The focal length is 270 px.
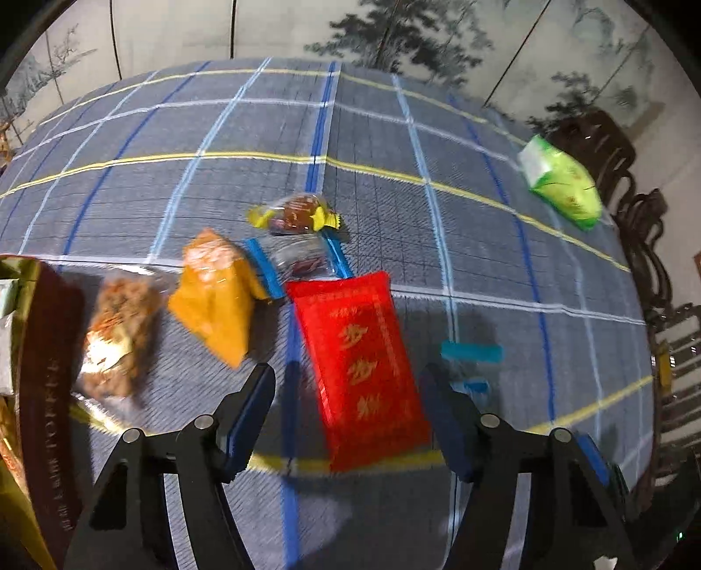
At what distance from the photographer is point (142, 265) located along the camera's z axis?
140mm

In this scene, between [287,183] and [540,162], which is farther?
[540,162]

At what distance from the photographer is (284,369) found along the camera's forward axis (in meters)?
0.139

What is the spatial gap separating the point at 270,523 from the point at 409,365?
121 mm

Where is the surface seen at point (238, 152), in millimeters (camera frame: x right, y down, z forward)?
(-94, -123, 191)

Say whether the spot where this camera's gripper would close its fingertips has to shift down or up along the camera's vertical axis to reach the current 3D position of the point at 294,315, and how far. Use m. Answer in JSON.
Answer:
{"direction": "up", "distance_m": 0.025}

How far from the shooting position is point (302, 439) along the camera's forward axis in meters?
0.127

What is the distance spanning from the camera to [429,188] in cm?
21.9

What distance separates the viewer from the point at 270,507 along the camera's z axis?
108 millimetres

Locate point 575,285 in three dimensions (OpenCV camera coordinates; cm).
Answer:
(26.0, -1.5, 22.9)

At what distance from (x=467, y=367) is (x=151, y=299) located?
20.1 cm

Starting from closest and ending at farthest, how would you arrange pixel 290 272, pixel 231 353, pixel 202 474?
pixel 202 474, pixel 231 353, pixel 290 272

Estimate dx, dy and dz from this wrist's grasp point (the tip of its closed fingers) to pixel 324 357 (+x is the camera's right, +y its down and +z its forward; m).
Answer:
(-0.012, -0.005, 0.003)

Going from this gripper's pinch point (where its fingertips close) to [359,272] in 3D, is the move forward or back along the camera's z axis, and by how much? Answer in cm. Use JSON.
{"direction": "forward", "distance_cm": 4.0}

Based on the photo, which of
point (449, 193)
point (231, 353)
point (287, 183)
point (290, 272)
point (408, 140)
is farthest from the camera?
point (408, 140)

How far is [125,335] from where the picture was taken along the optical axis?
0.349ft

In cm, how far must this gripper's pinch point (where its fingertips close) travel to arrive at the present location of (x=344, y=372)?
0.4

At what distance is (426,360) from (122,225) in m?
0.239

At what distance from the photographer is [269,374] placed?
96 mm

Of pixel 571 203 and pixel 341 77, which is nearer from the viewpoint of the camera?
pixel 571 203

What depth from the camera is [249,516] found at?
0.337ft

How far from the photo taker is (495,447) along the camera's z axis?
0.187 ft

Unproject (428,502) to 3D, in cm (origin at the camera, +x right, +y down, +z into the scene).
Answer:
(4.8, 12.4, 12.4)

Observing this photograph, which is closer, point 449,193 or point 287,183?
point 287,183

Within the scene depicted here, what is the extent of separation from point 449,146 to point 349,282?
0.746ft

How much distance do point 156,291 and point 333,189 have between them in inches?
5.65
